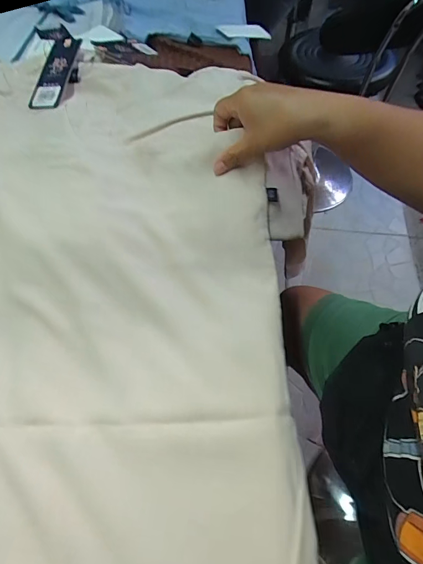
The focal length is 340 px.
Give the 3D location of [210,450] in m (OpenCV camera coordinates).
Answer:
(-0.001, 0.141, 0.287)

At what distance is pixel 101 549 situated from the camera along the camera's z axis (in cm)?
25.2

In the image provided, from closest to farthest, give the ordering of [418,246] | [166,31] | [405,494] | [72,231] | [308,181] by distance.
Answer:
[405,494] → [72,231] → [308,181] → [166,31] → [418,246]

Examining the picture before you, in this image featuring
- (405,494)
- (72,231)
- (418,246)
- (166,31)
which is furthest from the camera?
(418,246)

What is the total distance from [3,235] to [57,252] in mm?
64

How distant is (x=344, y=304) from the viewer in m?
0.538

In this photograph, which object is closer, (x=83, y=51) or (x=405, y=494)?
(x=405, y=494)

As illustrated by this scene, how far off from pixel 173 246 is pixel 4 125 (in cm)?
26.8

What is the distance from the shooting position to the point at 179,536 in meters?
0.259

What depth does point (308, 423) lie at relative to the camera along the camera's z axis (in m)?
0.914

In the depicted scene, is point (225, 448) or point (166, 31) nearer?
point (225, 448)

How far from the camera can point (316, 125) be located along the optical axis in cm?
30.6

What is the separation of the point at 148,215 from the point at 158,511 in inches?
10.74

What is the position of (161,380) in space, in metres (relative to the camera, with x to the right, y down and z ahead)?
(-0.045, 0.089, 0.311)

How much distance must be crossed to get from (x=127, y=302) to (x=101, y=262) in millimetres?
48

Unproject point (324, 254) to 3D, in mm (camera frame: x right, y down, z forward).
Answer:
(409, -101, 1241)

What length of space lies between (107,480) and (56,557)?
58mm

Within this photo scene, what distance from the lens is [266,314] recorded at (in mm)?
342

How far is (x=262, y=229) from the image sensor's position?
369 mm

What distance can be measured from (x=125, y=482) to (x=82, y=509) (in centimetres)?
3.6

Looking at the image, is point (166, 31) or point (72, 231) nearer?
point (72, 231)

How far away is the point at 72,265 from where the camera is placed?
0.338m

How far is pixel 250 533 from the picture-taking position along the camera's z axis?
0.261 meters
